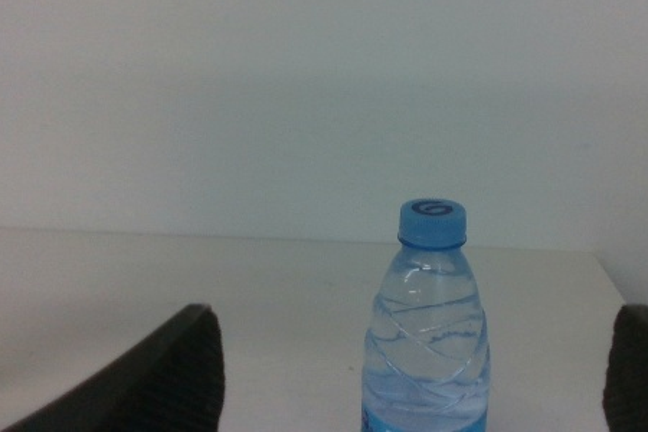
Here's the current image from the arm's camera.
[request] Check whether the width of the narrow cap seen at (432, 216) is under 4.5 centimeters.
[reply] Yes
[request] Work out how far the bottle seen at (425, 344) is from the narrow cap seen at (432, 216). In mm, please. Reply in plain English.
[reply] Going straight from the bottle seen at (425, 344) to the narrow cap seen at (432, 216) covers 59 millimeters.
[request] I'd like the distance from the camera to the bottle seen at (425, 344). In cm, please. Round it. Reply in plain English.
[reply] The bottle seen at (425, 344) is at a depth of 30 centimeters.
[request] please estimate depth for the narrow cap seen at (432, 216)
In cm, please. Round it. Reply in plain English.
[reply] The narrow cap seen at (432, 216) is at a depth of 30 centimeters.
